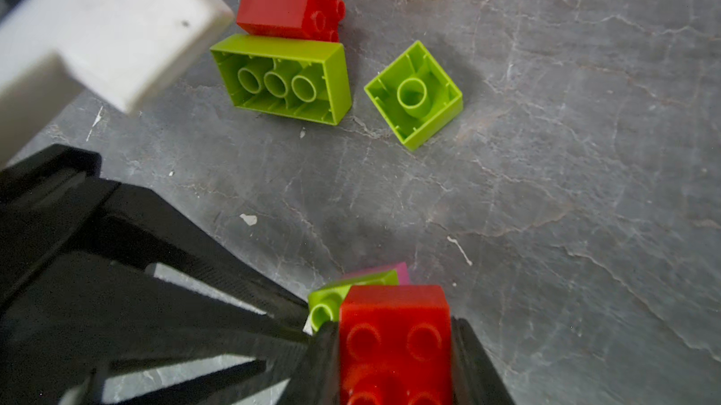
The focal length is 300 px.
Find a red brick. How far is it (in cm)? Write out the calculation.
Pixel: (395, 357)
Edge pixels: (340, 359), (451, 357)
Size in pixels = sqrt((451 - 340)^2 + (359 - 357)^2) = 111 px
Physical size: about 3.0 cm
Depth = focal length * physical size / size in pixels = 300 * 3.0 / 111 = 8.1 cm
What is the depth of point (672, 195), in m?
0.12
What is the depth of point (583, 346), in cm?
12.3
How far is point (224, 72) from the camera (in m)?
0.15
